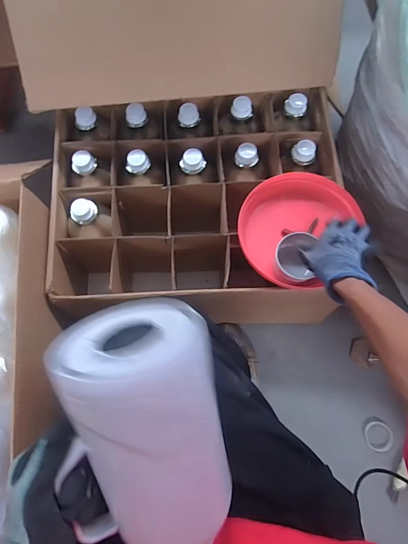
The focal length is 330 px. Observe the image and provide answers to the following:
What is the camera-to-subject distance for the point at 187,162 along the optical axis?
716 mm

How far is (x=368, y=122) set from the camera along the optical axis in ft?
2.35

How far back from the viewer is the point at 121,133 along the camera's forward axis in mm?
809

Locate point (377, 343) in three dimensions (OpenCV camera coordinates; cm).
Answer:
(20.4, 8.5, 39.6)

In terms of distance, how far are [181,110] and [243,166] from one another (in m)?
0.19

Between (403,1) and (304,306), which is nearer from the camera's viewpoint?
(403,1)

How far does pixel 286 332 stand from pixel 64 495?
664mm

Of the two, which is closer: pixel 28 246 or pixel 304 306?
pixel 28 246

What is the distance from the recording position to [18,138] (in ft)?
3.58

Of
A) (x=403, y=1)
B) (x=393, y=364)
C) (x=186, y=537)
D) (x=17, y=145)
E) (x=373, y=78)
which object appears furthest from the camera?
(x=17, y=145)

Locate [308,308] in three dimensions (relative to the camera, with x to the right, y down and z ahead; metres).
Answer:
(0.258, 0.092, 0.830)

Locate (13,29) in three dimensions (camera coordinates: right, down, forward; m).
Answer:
(-0.349, -0.443, 0.604)

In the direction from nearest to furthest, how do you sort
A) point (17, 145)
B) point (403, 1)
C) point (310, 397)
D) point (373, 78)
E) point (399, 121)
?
point (403, 1) → point (399, 121) → point (373, 78) → point (310, 397) → point (17, 145)

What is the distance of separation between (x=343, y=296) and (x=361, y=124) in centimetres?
49.3

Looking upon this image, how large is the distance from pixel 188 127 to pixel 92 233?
1.090 ft

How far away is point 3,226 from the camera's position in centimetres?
62.0

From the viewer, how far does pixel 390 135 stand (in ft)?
2.08

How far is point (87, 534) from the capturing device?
301 mm

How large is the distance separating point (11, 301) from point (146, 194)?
34.5 centimetres

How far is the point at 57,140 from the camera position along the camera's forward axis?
29.31 inches

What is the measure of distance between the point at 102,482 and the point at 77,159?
0.63m

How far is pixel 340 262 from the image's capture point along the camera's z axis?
19.10 inches

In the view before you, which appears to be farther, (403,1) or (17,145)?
(17,145)
